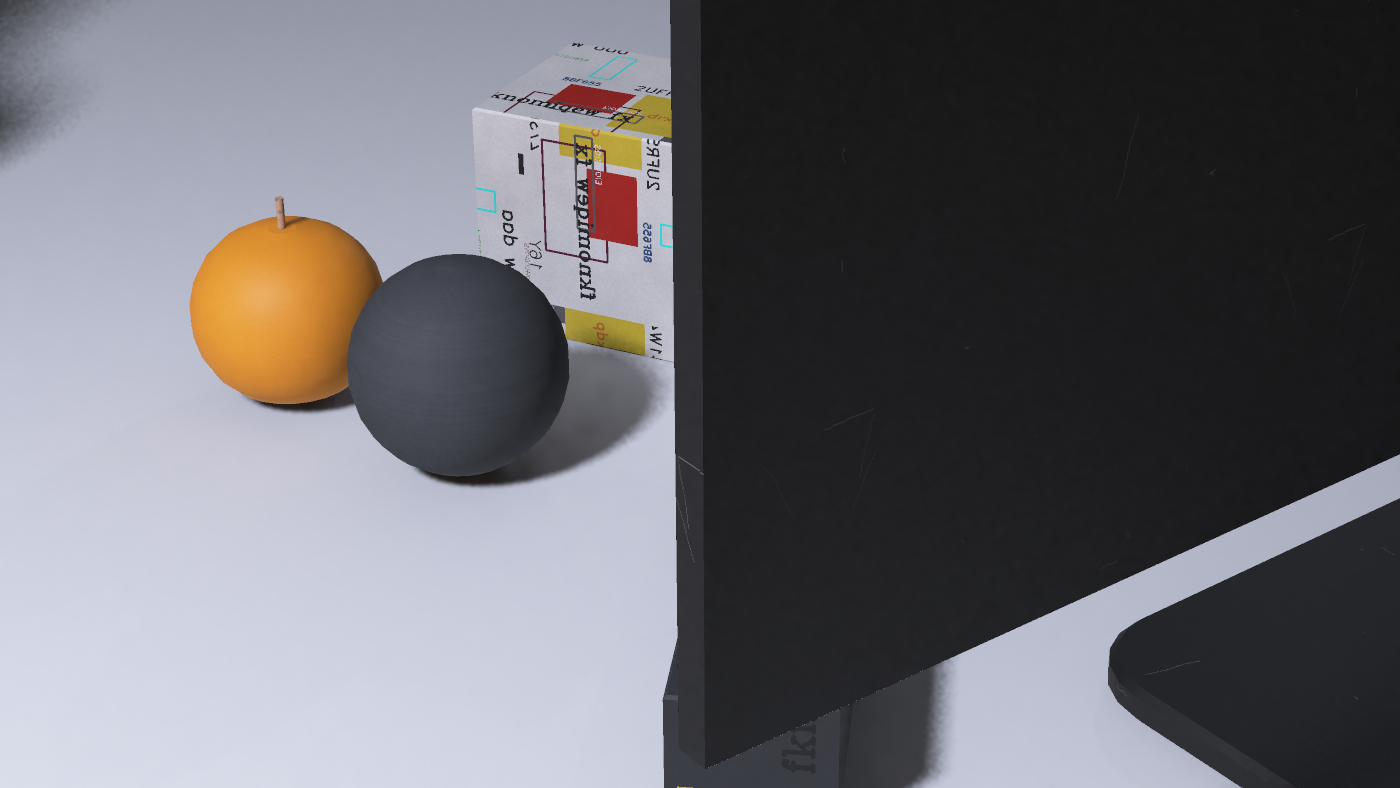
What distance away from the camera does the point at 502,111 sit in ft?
2.645

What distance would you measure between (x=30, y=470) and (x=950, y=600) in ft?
1.246

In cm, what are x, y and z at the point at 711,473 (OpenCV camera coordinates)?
(0.2, 1.3, 42.2)

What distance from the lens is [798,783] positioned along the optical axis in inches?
23.47

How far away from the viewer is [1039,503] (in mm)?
479

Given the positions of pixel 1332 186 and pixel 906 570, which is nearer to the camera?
pixel 906 570

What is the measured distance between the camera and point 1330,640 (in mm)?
657

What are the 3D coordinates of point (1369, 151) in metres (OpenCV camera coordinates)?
(0.133, -0.048, 0.500)

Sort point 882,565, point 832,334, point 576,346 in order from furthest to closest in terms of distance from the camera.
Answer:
point 576,346 → point 882,565 → point 832,334

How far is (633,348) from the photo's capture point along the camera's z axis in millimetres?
823

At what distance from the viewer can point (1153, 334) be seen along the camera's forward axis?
480 millimetres

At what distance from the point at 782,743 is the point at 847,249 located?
0.201 metres

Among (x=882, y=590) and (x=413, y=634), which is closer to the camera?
(x=882, y=590)

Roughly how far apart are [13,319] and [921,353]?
490mm

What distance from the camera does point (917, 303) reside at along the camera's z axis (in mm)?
437

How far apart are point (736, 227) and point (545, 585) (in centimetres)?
31.1

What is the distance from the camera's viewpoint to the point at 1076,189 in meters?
0.451

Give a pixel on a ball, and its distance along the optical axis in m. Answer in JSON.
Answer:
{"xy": [458, 364], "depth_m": 0.714}
